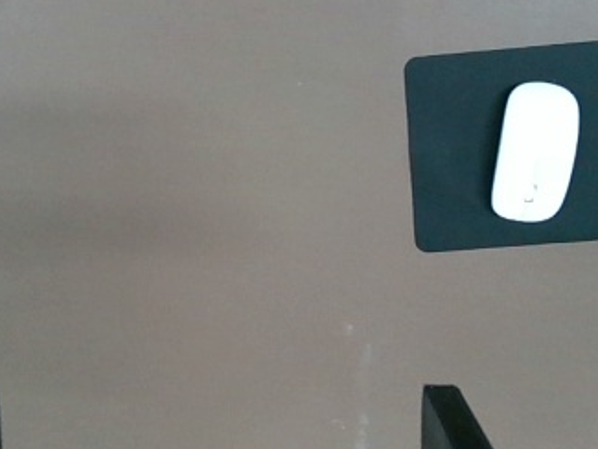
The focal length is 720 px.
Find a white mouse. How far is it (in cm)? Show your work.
Pixel: (541, 115)
Opposite edges: (525, 222), (548, 82)
Apparent span = √((548 - 525)² + (222 - 82)²) = 142 px
Actual span ≈ 11.3 cm
Distance = focal length · actual span / apparent span = 720 · 11.3 / 142 = 57.3 cm
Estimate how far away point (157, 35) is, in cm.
57.7
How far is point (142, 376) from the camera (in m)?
0.628
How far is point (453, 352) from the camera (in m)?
0.609
